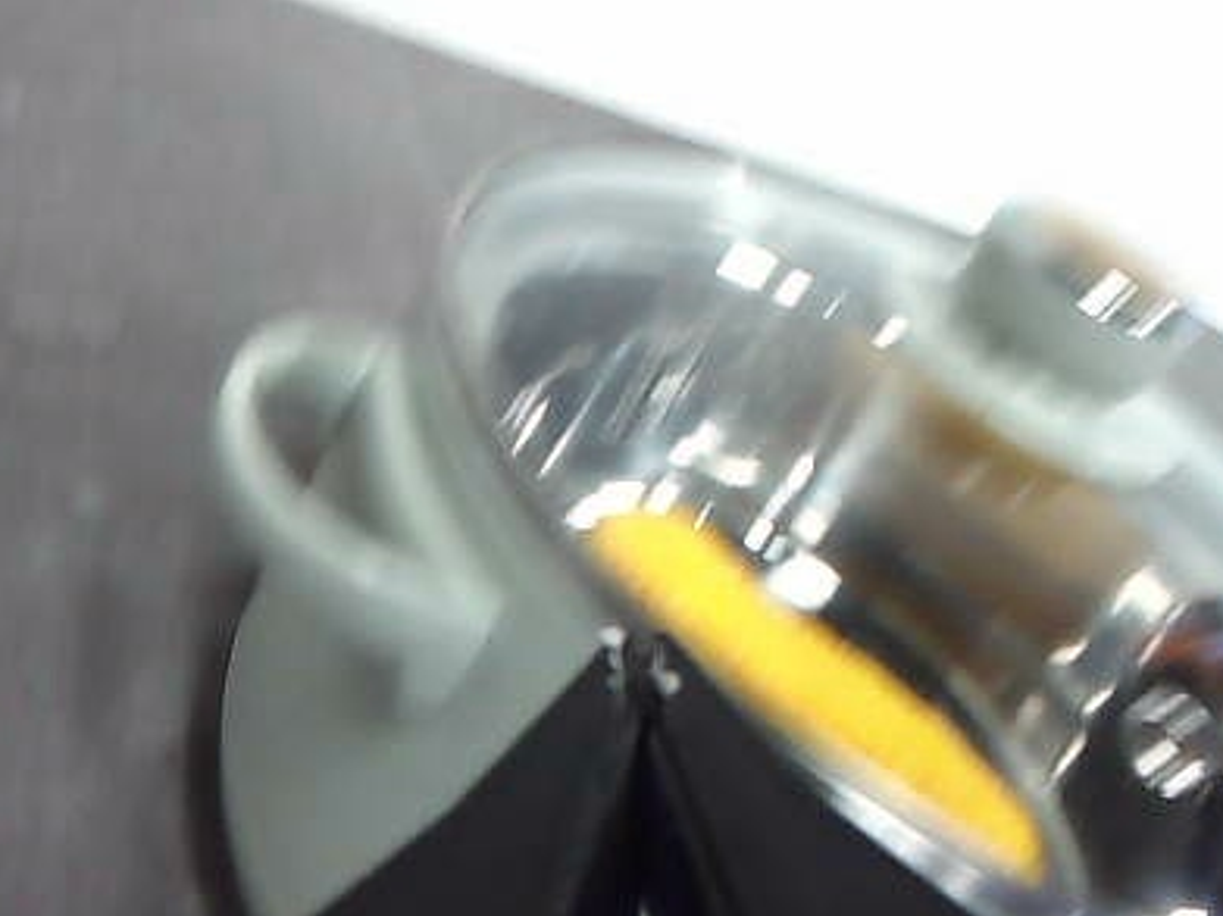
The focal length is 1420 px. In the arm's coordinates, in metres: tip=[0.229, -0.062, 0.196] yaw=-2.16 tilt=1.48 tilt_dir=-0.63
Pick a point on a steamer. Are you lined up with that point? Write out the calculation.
Steamer: at (351, 551)
Spot straight below the gripper: below the image
Gap right in the image ~ -0.025 m
Gap up in the image ~ 0.082 m
Image right, in the arm's axes = (cos(yaw), sin(yaw)) = (cos(-2.16), sin(-2.16)) = (-0.556, -0.831)
Image up, in the arm's axes = (-sin(yaw), cos(yaw)) = (0.831, -0.556)
Move = gap right * image right + gap up * image up = -0.025 * (-0.556, -0.831) + 0.082 * (0.831, -0.556) = (0.082, -0.025) m
New position = tip + move = (0.229, -0.062) + (0.082, -0.025) = (0.311, -0.087) m
Distance to move = sqrt(0.082**2 + (-0.025)**2) = 0.086 m
Lined up (within 0.02 m)? 0.086 >= 0.02, so no
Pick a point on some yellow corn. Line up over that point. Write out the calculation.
Yellow corn: at (821, 692)
Spot straight below the gripper: below the image
Gap right in the image ~ 0.083 m
Gap up in the image ~ 0.141 m
Image right, in the arm's axes = (cos(yaw), sin(yaw)) = (cos(-2.16), sin(-2.16)) = (-0.556, -0.831)
Image up, in the arm's axes = (-sin(yaw), cos(yaw)) = (0.831, -0.556)
Move = gap right * image right + gap up * image up = 0.083 * (-0.556, -0.831) + 0.141 * (0.831, -0.556) = (0.071, -0.147) m
New position = tip + move = (0.229, -0.062) + (0.071, -0.147) = (0.300, -0.209) m
Distance to move = sqrt(0.071**2 + (-0.147)**2) = 0.163 m
Lined up before the move (within 0.02 m)? 0.163 >= 0.02, so no
